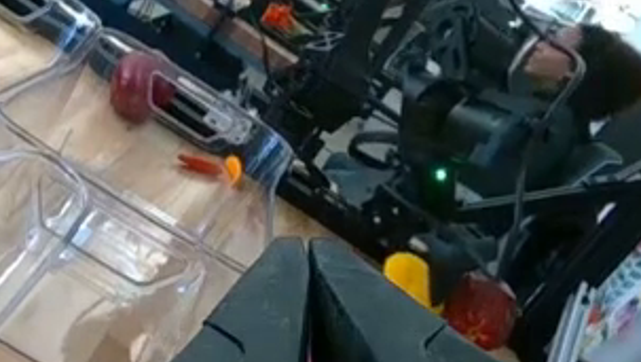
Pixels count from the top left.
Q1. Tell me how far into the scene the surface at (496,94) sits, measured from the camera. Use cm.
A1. Approx. 61.6 cm

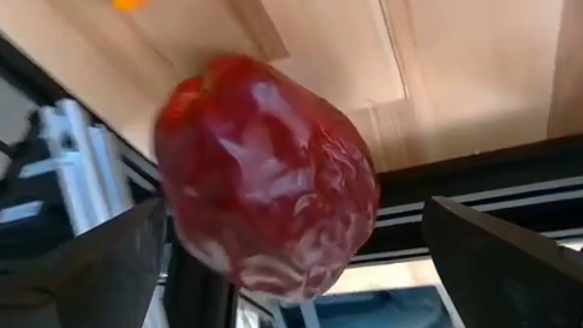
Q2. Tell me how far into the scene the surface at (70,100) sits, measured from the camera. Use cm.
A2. Approx. 16.7 cm

